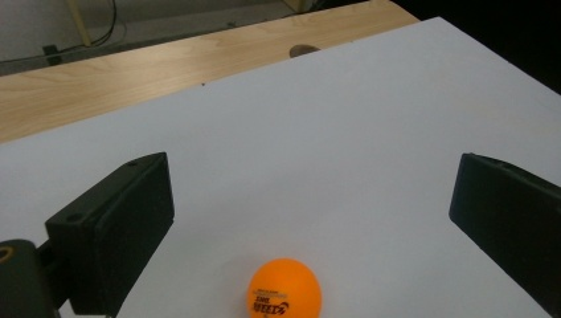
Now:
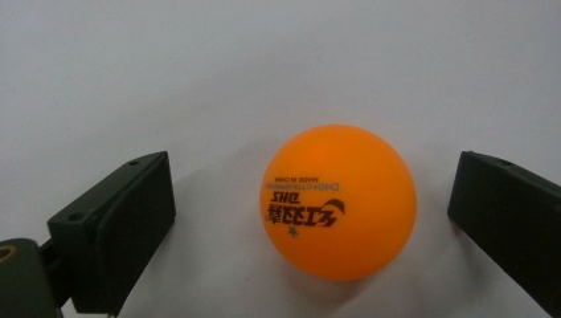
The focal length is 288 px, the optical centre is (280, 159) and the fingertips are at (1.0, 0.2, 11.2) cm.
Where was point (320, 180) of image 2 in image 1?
[279, 292]
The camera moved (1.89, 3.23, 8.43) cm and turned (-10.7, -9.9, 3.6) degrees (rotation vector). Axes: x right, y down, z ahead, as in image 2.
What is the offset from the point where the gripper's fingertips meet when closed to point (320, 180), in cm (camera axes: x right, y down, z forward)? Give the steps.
Same point in image 1: (279, 292)
Lens distortion: small
Without the rotation = (279, 292) rotated by (10.7, 9.9, -3.6) degrees = (334, 231)
Disparity in y = 231 - 180 = 51 px
Pixels from centre = 231 - 159 = 72 px
Depth = (focal length · move down - pixels from centre · move ahead) / disparity = (288 · 3.23 - 72 · 8.43) / 51 = (930.24 - 606.96) / 51 = 323.28 / 51 = 6.3 cm
Right of the camera = (x - centre x) · depth / focal length = (320 - 280) · 6.3 / 288 = 0.9 cm
Down from the camera = (y - centre y) · depth / focal length = (180 - 159) · 6.3 / 288 = 0.5 cm
Offset = (right, down, depth) - fingertips = (0.9, 0.5, 6.3) - (1.0, 0.2, 11.2) = (-0.1, 0.3, -4.9) cm
If I closed now, would that point be between the fingertips? maybe
